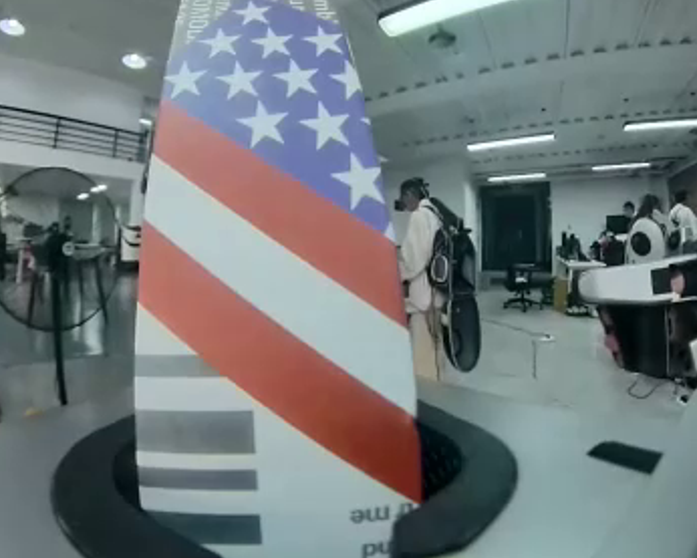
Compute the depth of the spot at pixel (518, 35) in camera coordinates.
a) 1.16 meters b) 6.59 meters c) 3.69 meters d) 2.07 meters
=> d) 2.07 meters
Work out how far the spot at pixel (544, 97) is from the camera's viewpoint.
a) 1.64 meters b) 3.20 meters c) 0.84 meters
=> b) 3.20 meters
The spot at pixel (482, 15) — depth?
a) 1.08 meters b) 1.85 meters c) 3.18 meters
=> b) 1.85 meters
